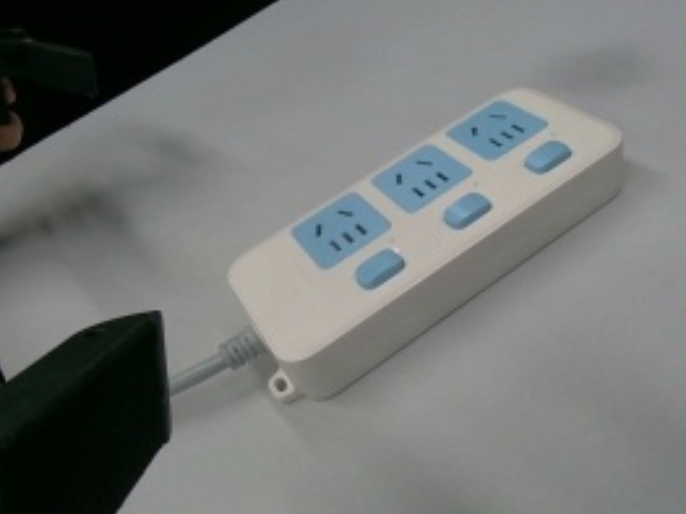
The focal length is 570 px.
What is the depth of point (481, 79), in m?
0.351
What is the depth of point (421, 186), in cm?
24.2
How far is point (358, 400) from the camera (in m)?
0.216
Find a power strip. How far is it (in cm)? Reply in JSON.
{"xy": [363, 272], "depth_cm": 21.5}
